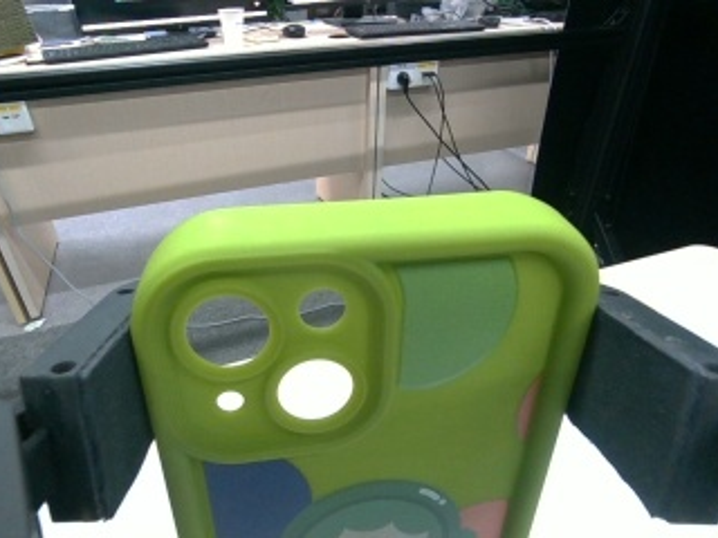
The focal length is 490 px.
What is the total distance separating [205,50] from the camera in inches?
52.51

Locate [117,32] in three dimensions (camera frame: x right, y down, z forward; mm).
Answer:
(-783, -770, 1505)

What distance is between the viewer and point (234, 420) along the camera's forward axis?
7.9 centimetres

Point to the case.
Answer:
(373,370)

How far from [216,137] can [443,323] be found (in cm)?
148.7

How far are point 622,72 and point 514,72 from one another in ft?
1.79

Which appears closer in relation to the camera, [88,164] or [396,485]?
[396,485]

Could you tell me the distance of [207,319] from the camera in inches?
59.94

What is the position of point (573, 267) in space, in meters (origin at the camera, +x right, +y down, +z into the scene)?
(0.033, 0.000, 0.078)

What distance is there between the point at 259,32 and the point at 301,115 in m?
0.30

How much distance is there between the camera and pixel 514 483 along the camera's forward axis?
3.91 inches

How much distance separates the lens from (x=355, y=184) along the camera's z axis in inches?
70.70

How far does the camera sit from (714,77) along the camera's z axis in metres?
1.15

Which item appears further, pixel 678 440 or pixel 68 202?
pixel 68 202

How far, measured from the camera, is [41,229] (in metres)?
1.66

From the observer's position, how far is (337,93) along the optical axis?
152.4 centimetres

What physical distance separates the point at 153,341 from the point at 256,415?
2.1 cm

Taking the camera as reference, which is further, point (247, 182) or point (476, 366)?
point (247, 182)
